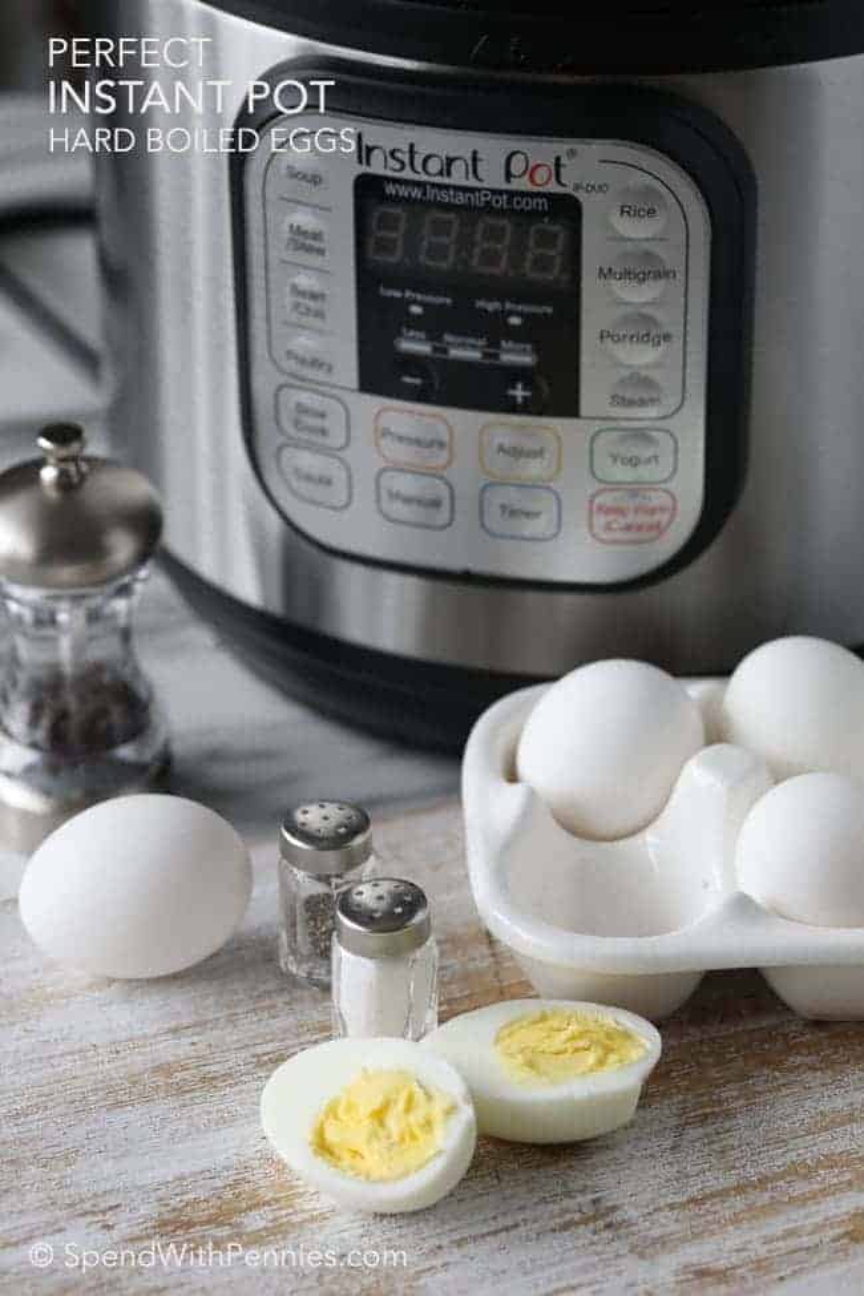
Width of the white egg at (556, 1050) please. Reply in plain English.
3.6 cm or so.
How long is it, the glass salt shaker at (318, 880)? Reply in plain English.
Estimated 4.8 cm.
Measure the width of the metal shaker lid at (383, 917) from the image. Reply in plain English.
2.4 cm wide.
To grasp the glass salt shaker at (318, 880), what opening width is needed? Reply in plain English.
Looks like 2.3 cm.
